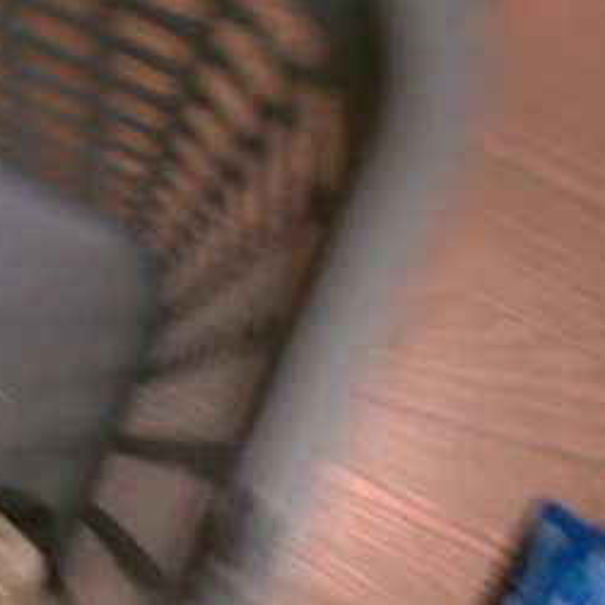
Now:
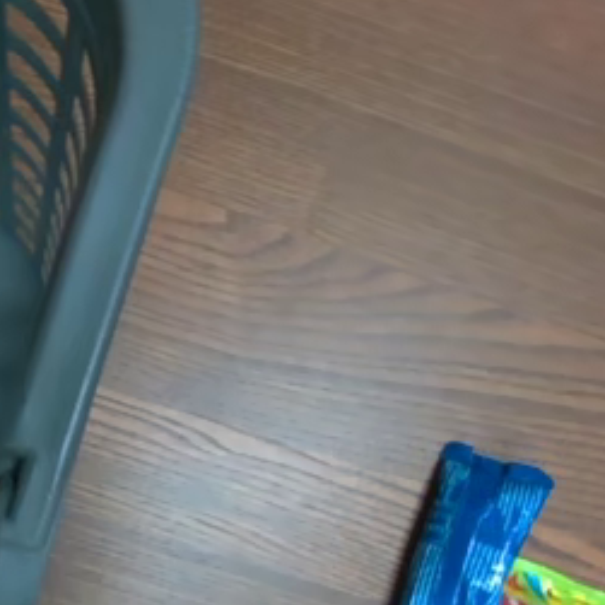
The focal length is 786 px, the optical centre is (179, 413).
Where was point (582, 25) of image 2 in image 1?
out of view
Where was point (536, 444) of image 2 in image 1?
out of view
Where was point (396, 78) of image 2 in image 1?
[531, 123]
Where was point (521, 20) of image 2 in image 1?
out of view
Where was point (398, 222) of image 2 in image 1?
[517, 270]
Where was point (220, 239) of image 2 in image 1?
hidden
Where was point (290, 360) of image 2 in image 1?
[392, 396]
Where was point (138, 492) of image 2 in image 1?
hidden
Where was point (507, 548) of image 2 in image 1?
out of view
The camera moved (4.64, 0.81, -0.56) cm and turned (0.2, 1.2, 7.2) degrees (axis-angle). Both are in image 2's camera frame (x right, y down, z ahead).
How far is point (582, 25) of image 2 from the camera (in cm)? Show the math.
In image 1: out of view, so can't triangulate
Estimated depth ≈ 50.5 cm
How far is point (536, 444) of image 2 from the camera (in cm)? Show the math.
In image 1: out of view, so can't triangulate
Estimated depth ≈ 47.5 cm
